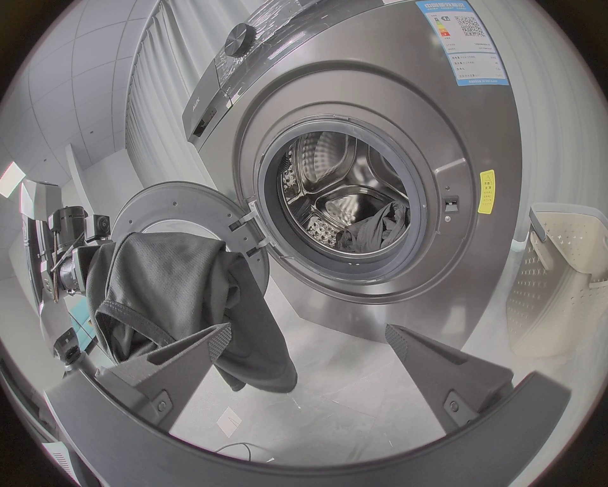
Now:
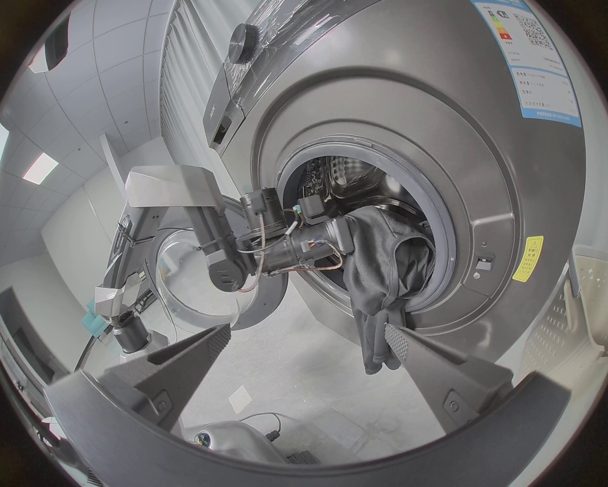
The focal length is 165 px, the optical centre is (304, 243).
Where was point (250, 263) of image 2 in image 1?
moved
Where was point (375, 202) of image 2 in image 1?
[344, 193]
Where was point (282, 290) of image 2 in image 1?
[264, 284]
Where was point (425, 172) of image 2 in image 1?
[391, 136]
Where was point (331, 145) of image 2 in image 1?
[314, 122]
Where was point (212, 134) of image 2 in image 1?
[192, 127]
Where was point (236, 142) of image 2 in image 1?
[219, 131]
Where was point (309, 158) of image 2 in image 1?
[293, 136]
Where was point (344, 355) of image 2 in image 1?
[334, 346]
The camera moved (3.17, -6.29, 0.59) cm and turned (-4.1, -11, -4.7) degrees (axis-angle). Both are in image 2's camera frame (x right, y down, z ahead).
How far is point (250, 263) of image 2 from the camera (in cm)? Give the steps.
Same point in image 1: it moved, so can't triangulate
Depth by eye ≈ 24.0 cm
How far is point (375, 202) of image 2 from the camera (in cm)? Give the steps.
Same point in image 1: (344, 193)
Lens distortion: small
Corrected for the turn = (344, 193) rotated by (4.1, 11, 4.7) degrees = (386, 181)
Shift in y = 181 − 202 = -21 px
Pixels from centre = 181 − 243 = -62 px
Depth = (focal length × move down − pixels from centre × move ahead) ÷ shift = (165 × (-6.29) − (-62) × 0.59) ÷ (-21) = (-1037.85 − (-36.58)) ÷ (-21) = -1001.27 ÷ (-21) = 47.7 cm
